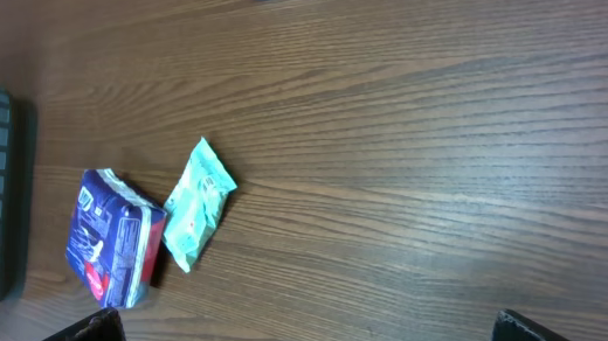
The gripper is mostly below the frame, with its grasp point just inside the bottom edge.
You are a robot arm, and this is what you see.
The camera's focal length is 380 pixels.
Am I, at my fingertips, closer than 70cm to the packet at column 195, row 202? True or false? True
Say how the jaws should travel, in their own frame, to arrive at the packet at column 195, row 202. Left 12.3cm, then down 11.5cm, then forward 30.5cm
